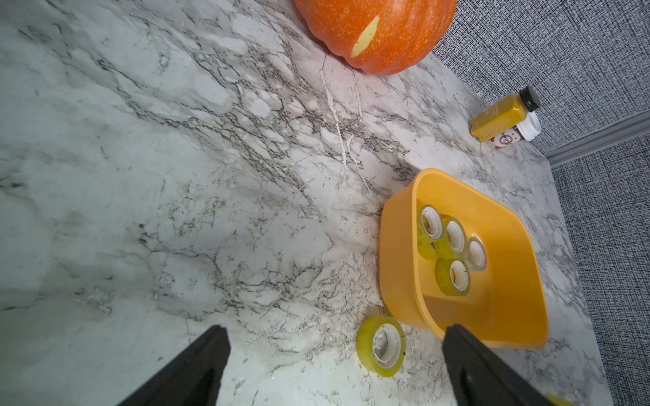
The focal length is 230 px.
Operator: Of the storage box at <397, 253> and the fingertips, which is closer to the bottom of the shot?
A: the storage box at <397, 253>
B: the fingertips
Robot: B: the fingertips
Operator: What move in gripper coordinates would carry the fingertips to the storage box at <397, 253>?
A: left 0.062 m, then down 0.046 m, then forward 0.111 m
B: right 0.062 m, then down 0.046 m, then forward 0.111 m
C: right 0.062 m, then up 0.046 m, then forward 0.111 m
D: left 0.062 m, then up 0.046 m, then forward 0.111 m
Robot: B: right 0.062 m, then down 0.046 m, then forward 0.111 m
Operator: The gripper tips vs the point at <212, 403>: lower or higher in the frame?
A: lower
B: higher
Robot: B: higher
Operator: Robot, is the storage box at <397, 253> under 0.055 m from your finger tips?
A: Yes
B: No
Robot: B: No
